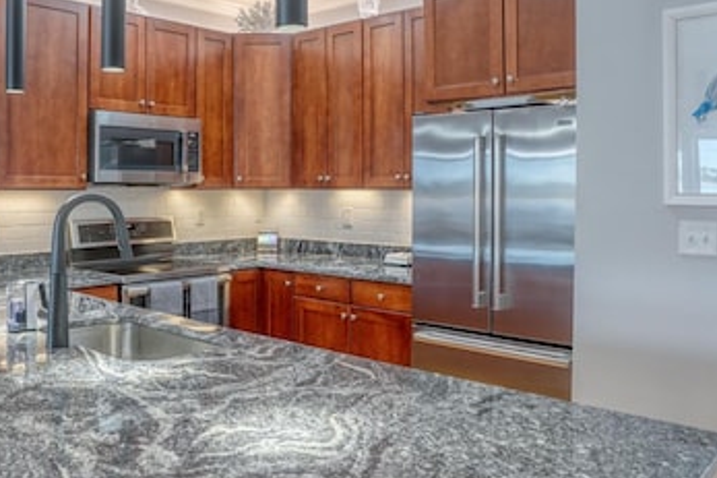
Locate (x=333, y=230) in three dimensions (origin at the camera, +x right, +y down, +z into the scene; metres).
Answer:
(-0.19, -0.06, 4.70)

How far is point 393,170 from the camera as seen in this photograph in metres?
3.97

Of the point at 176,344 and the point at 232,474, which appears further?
the point at 176,344

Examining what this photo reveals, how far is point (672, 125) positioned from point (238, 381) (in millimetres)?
1783

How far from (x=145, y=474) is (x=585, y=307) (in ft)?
6.69

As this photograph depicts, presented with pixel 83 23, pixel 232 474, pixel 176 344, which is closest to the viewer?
pixel 232 474

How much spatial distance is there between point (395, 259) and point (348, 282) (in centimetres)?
35

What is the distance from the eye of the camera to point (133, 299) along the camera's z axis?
362cm

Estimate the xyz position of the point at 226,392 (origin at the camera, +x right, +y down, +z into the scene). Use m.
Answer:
(-0.31, 0.35, 1.54)

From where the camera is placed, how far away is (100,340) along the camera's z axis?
2210 mm

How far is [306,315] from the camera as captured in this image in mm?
4103

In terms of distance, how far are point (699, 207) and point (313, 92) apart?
2565 mm

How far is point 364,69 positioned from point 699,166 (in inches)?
84.7

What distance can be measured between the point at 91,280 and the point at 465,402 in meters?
2.57

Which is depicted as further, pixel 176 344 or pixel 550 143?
pixel 550 143

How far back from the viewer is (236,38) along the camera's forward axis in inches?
174

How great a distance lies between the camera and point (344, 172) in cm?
421

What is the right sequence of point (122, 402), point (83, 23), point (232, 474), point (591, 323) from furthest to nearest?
point (83, 23) → point (591, 323) → point (122, 402) → point (232, 474)

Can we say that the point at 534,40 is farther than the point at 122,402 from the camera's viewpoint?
Yes

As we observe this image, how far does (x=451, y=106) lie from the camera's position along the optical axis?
11.1 feet

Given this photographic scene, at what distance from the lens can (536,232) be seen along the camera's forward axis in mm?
2915

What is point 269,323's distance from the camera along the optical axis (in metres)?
4.31

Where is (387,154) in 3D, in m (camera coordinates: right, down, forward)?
(0.16, -0.51, 3.99)
